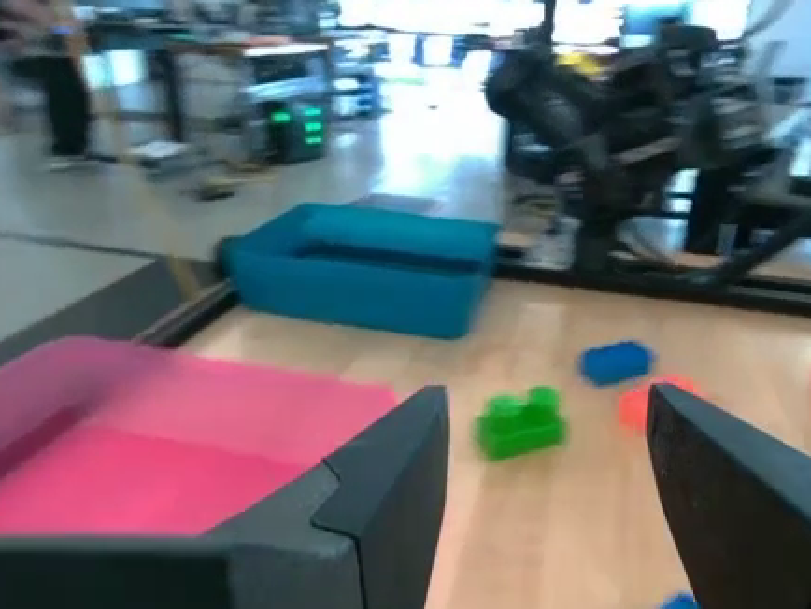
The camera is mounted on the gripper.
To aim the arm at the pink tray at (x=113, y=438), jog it 11 inches to the left and 7 inches down.
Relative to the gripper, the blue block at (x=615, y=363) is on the right.
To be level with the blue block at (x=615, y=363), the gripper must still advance 16 inches.
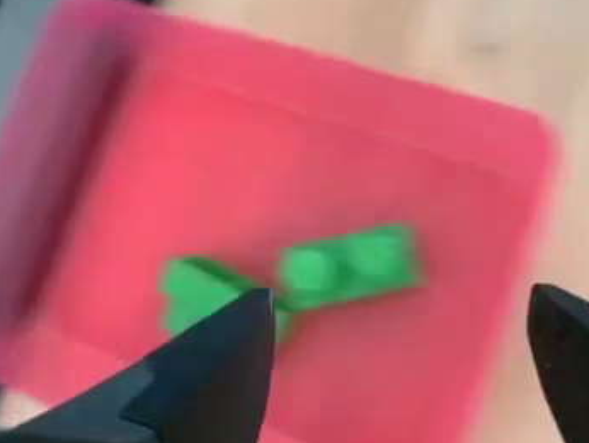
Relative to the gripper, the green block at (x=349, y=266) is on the left.
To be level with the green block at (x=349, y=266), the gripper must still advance 6 inches.
